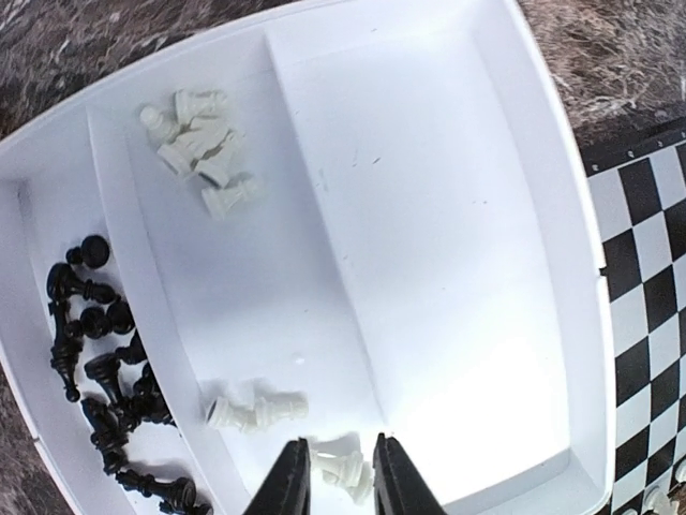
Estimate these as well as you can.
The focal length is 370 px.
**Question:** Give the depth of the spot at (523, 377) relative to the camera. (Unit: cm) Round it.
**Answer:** approximately 16 cm

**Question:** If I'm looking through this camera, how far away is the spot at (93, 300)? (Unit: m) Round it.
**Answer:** approximately 0.15 m

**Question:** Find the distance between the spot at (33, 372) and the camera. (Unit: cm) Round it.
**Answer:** approximately 13 cm

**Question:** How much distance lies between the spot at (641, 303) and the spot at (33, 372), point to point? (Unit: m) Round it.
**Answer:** approximately 0.32 m

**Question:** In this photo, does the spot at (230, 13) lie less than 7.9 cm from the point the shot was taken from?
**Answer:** no

